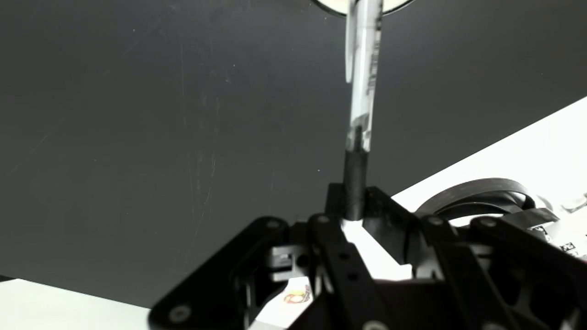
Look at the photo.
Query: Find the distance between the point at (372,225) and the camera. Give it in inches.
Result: Depth: 5.9 inches.
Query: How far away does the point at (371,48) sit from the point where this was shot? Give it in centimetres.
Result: 13.5 centimetres.
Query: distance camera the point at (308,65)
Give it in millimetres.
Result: About 333 millimetres.
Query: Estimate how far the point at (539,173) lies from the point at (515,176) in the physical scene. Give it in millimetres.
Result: Somewhere around 33 millimetres.
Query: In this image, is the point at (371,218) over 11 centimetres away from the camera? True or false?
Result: true
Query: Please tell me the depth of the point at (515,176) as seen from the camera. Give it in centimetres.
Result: Somewhere near 52.0 centimetres.
